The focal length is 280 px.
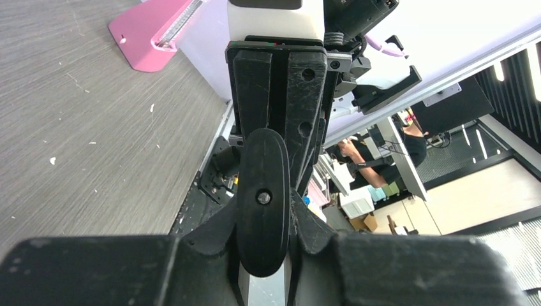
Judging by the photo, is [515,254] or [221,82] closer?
[221,82]

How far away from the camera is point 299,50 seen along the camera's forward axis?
0.511 ft

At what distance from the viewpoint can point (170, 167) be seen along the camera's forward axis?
0.522m

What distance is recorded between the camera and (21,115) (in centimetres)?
34.1

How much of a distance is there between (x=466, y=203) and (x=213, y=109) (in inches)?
164.96

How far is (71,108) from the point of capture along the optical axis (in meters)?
0.402

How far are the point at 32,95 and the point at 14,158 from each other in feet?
0.323

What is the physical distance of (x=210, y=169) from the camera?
0.612 m

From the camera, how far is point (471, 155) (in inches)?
159.30

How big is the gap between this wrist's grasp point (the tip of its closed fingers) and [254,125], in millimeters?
42

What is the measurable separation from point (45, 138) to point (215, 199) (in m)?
0.313

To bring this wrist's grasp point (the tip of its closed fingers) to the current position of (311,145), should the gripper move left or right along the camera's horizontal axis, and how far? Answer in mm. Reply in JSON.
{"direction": "right", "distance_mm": 32}

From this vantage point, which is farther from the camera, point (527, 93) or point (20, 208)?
point (527, 93)

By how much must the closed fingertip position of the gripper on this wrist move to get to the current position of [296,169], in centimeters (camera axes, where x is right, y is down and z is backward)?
(2.0, -0.8, -2.2)

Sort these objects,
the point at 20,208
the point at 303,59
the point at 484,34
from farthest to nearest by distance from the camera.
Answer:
1. the point at 484,34
2. the point at 20,208
3. the point at 303,59

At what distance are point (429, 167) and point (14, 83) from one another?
15.856 feet

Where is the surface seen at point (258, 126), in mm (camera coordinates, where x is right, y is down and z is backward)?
(-7, -17, -171)

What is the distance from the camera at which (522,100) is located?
11.201ft

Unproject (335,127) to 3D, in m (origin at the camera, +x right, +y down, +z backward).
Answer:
(0.198, -0.080, -0.833)

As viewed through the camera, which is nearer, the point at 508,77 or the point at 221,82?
the point at 221,82

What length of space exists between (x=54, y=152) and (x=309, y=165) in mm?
339

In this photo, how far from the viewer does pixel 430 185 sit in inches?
162.18

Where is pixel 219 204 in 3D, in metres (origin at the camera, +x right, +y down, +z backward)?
(-0.108, 0.108, -0.589)

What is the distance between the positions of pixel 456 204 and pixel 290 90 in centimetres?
451.6

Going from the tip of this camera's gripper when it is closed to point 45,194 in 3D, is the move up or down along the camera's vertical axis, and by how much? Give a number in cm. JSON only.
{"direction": "down", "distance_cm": 3.0}

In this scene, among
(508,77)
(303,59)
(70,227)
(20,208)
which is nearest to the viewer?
(303,59)

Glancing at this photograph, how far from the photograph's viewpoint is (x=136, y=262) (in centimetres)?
3.2
